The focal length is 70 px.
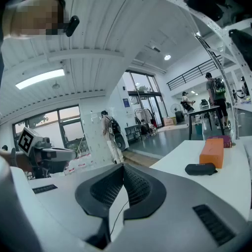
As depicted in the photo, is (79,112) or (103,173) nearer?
(103,173)

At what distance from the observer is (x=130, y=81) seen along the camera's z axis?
406.2cm

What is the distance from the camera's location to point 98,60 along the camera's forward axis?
1.454m

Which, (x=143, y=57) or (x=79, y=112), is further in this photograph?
(x=143, y=57)

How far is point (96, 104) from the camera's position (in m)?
2.889

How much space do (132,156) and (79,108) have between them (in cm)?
262.5

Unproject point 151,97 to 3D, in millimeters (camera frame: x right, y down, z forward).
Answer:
(1800, -2005, 4855)

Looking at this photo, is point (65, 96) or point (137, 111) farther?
point (137, 111)

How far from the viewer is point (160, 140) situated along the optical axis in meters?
2.513

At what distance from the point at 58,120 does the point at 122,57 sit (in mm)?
3358

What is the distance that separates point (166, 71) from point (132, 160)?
6.824 m

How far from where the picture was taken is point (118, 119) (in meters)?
3.144

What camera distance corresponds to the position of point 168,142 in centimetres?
210.4

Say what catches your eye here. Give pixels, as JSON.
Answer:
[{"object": "glasses case", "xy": [201, 169]}]

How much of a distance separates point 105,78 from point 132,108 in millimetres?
1840

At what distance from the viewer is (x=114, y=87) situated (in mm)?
2606

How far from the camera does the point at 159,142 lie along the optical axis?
2.360m

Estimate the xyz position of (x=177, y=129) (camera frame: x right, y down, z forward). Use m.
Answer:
(2.386, 0.172, 3.071)
